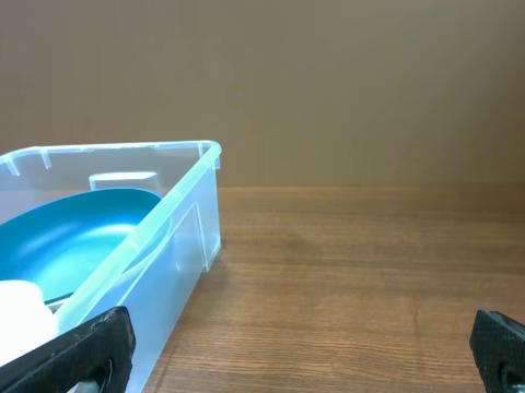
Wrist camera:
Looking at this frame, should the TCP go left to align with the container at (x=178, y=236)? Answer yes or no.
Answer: Yes.
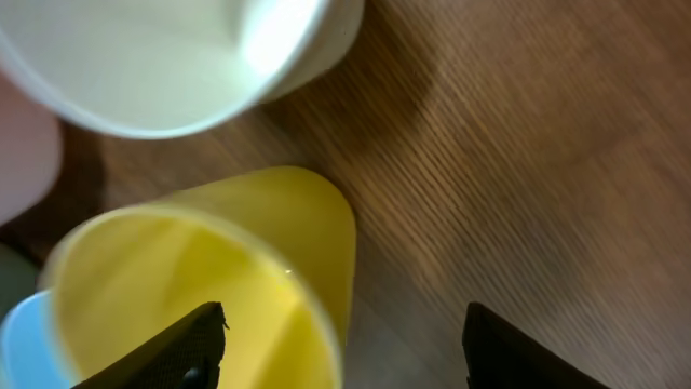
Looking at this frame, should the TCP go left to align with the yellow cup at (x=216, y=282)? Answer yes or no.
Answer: Yes.
